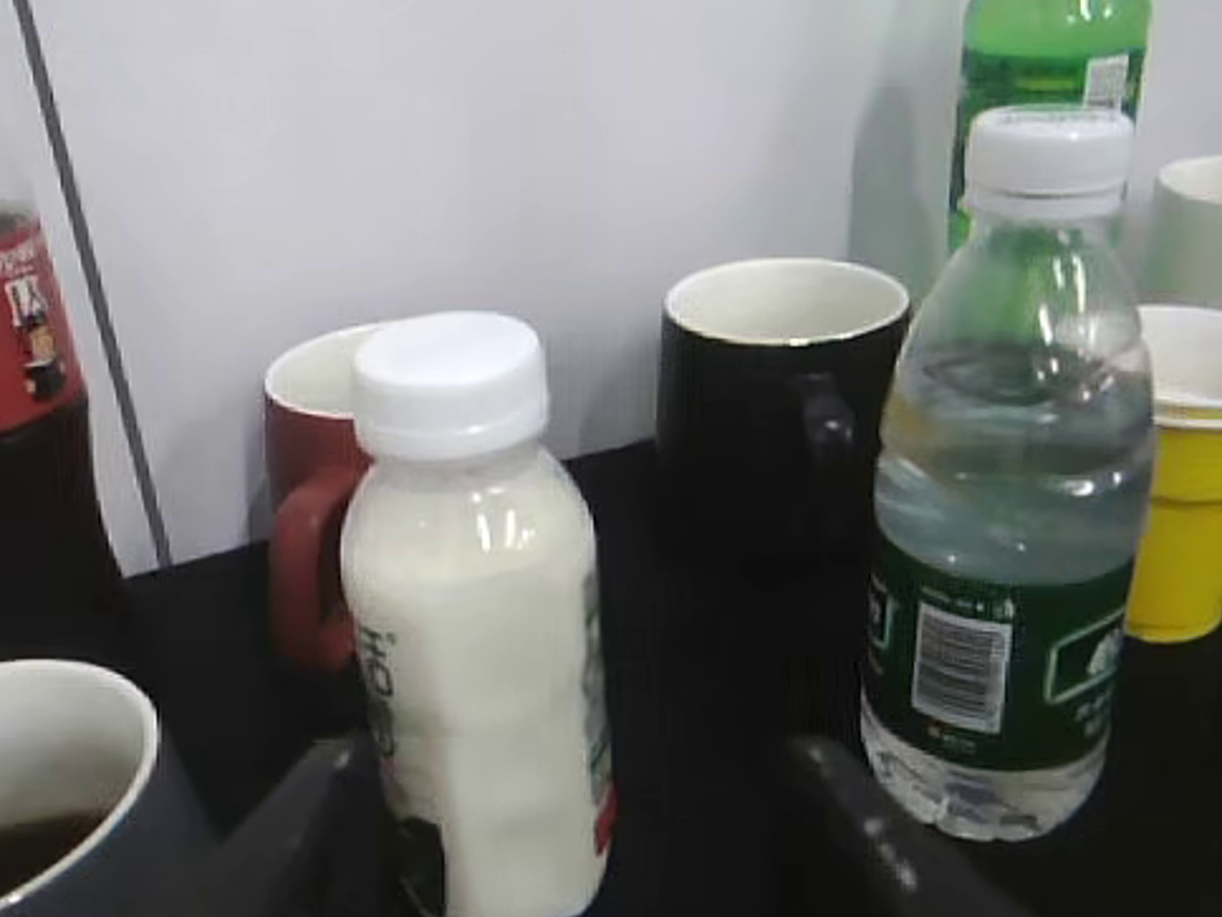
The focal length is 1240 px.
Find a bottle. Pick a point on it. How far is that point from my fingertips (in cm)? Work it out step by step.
Where the fingertips would meet: pixel (568, 865), depth ≈ 12.0 cm
Bottle: pixel (1013, 471), depth ≈ 26.7 cm
Ahead = object depth − fingertip depth = 26.7 − 12.0 = 14.7 cm
Right of the fingertips ≈ 9.8 cm
Down from the fingertips ≈ -4.1 cm
Distance = √(ahead² + right² + down²) = √(14.7² + 9.8² + (-4.1)²) = 18.1 cm
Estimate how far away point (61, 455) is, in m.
0.327
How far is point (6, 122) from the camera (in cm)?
38.1
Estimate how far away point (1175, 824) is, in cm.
30.9
